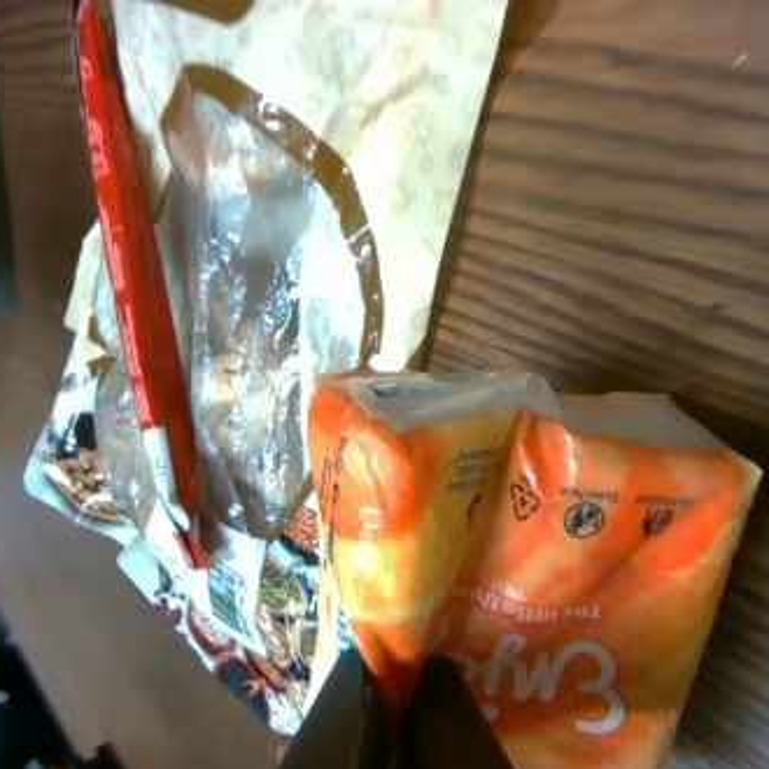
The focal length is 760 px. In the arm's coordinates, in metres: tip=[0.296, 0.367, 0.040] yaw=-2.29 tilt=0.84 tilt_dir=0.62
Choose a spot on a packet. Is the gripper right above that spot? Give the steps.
Packet: at (537, 511)
Spot straight below the gripper: (623, 575)
Gap right in the picture ≈ 0.010 m, after correcting for the viewing angle (in raw pixels, the point is left of the landing spot)
Gap up in the picture ≈ 0.025 m
Picture right, in the arm's axes = (cos(yaw), sin(yaw)) = (cos(-2.29), sin(-2.29)) = (-0.659, -0.752)
Picture up, in the arm's axes = (-sin(yaw), cos(yaw)) = (0.752, -0.659)
Move = gap right * picture right + gap up * picture up = 0.010 * (-0.659, -0.752) + 0.025 * (0.752, -0.659) = (0.012, -0.024) m
Goal = tip + move = (0.296, 0.367) + (0.012, -0.024) = (0.308, 0.343) m
Length of the move = sqrt(0.012^2 + (-0.024)^2) = 0.027 m
Lined up (within 0.02 m)? 0.027 >= 0.02, so no
